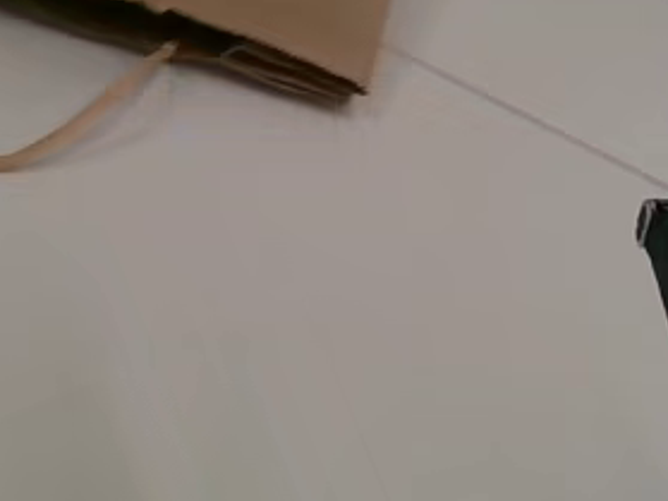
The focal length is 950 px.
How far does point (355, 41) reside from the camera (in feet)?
1.05

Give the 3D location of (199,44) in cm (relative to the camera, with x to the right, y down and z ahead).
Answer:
(-4.6, -7.1, 31.8)

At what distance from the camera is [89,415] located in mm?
196

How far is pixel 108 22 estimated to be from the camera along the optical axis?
317 mm

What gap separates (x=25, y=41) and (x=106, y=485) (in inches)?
6.57

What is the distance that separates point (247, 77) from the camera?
12.63 inches

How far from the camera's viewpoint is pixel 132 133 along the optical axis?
0.28 m

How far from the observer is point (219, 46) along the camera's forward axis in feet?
1.04

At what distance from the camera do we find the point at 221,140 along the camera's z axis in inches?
11.33

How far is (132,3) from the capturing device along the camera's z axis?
12.96 inches

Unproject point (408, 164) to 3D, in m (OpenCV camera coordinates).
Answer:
(0.023, -0.028, 0.305)

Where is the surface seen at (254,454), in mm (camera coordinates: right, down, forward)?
(-17, 42, 199)

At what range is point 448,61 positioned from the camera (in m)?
0.38
